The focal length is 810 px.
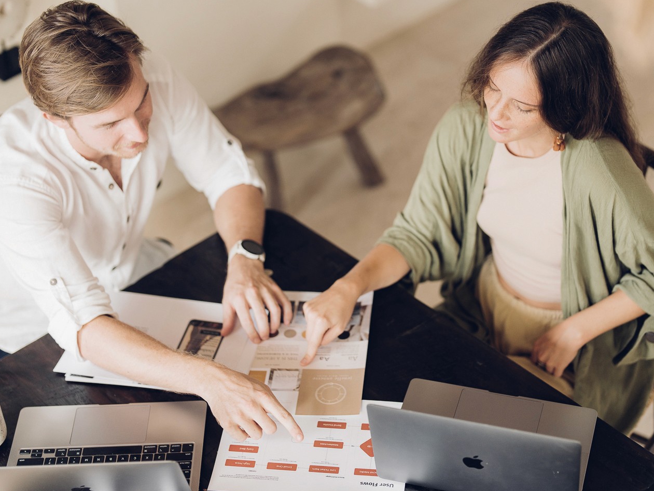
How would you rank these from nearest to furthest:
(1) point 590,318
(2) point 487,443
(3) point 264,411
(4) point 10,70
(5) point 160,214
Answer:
(2) point 487,443 → (3) point 264,411 → (1) point 590,318 → (4) point 10,70 → (5) point 160,214

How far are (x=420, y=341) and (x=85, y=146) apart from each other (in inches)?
29.8

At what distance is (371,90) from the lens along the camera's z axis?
291 cm

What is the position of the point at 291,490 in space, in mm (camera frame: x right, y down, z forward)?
(-56, 384, 1276)

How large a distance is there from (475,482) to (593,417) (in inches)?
9.1

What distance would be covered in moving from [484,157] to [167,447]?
2.78 ft

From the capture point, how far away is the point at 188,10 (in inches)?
110

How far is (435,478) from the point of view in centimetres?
124

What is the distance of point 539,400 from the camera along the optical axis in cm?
131

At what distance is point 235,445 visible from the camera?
1.35 metres

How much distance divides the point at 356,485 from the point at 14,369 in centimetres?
68

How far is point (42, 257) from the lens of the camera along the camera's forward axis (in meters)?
1.49

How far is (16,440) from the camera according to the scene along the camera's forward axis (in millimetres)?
1372

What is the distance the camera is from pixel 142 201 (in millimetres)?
1817

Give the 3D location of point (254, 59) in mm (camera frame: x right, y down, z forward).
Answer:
(-282, -722, 3156)

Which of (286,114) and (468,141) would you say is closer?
(468,141)

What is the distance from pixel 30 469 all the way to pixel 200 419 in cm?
30

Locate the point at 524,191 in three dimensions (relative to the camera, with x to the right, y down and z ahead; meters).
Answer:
(0.40, -0.11, 1.64)

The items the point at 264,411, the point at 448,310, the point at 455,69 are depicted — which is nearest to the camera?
the point at 264,411

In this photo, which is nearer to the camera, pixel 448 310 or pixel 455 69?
pixel 448 310

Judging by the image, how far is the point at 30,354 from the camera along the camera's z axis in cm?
153

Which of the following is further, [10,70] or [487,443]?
[10,70]

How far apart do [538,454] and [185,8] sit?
7.05 feet
